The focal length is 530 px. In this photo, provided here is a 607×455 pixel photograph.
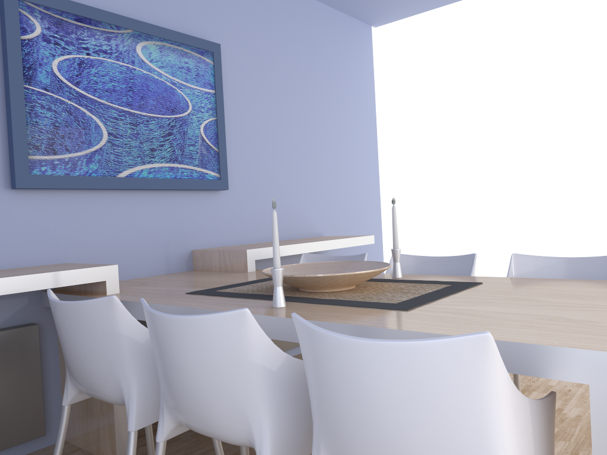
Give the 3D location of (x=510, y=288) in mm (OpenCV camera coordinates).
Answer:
(708, 208, 1797)

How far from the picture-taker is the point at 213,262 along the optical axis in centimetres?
301

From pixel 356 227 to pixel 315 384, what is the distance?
3.41 metres

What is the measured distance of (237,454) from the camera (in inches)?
88.5

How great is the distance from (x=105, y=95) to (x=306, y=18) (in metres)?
1.97

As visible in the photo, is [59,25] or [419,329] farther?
[59,25]

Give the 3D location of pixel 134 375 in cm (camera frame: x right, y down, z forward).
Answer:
(-53, 47, 165)

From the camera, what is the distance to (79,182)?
252cm

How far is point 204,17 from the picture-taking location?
3.24 meters

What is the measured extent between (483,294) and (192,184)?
6.17ft

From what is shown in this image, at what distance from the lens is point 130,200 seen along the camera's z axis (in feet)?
9.22

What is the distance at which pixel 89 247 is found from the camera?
263 centimetres

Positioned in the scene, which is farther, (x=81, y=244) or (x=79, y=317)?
(x=81, y=244)

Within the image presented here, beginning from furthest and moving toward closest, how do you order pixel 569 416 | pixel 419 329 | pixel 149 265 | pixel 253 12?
pixel 253 12
pixel 149 265
pixel 569 416
pixel 419 329

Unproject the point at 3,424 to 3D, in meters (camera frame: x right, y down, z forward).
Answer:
(-1.27, 0.83, 2.22)

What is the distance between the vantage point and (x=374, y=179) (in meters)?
4.73

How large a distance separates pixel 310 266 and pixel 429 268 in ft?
2.27

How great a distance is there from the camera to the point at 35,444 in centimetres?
240

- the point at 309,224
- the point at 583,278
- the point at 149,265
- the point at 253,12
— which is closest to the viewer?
the point at 583,278

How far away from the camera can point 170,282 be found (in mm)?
2551

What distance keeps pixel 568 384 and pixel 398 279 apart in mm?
1422

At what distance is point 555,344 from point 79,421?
2.13 m
